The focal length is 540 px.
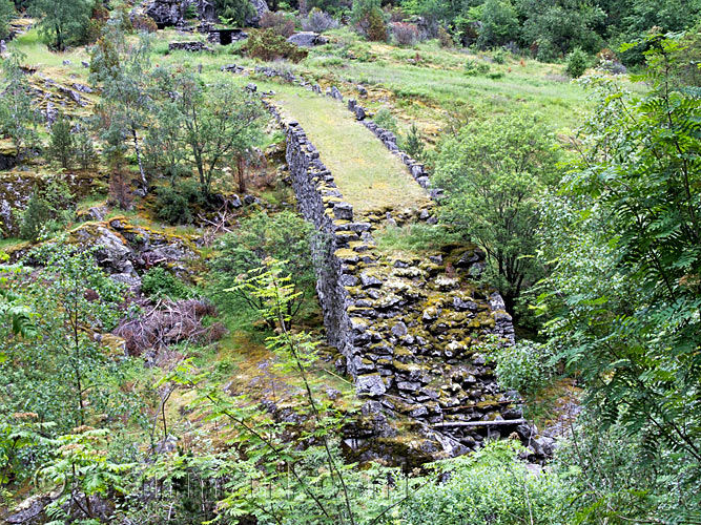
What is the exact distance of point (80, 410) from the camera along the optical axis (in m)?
6.98

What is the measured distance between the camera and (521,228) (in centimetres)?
1070

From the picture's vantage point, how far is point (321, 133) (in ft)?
57.6

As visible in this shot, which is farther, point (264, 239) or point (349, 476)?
point (264, 239)

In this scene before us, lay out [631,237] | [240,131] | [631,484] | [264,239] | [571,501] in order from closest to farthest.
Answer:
1. [631,237]
2. [571,501]
3. [631,484]
4. [264,239]
5. [240,131]

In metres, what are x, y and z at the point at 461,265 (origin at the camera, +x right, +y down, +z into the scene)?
(2.26, 0.05, 10.97)

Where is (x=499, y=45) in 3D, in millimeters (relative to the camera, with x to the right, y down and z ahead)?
(11195, -16269, 40462)

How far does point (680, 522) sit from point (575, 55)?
32.3m

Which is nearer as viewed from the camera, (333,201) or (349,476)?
(349,476)

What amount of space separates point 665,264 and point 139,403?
21.9 ft

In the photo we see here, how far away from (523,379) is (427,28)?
4117 cm

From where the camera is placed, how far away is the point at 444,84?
26390mm

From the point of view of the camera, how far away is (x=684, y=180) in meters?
2.64

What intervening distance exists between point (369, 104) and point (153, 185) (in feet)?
35.2

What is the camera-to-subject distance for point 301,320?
12.2 m

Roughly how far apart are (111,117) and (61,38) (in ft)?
53.6

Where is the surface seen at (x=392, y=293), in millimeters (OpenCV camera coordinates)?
(780, 573, 10036)

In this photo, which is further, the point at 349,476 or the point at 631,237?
the point at 349,476

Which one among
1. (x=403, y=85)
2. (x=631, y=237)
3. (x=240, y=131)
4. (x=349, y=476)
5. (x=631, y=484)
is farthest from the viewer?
(x=403, y=85)

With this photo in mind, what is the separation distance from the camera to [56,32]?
29026 millimetres

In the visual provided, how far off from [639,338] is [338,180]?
1129cm

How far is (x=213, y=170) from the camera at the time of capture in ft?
55.7

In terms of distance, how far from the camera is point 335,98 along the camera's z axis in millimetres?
21997
